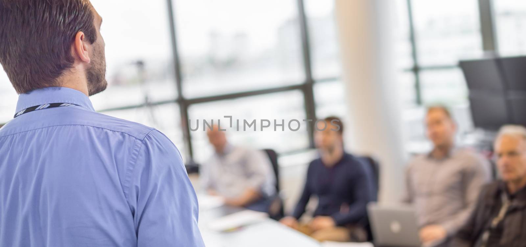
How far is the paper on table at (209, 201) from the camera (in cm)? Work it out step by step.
Edge pixels: (198, 202), (223, 200)
True size ≈ 18.0 cm
Size in the image = sqrt((223 - 198)^2 + (202 - 200)^2) = 25 px
Focal length ≈ 480 px
Depth = focal length * true size / size in the image = 480 * 18.0 / 25 = 345.6 cm
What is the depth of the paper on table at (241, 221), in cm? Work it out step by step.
Edge pixels: (209, 229), (264, 212)
True size ≈ 32.4 cm
Size in the image = sqrt((264 - 209)^2 + (229 - 212)^2) = 58 px
Depth = focal length * true size / size in the image = 480 * 32.4 / 58 = 268.1 cm
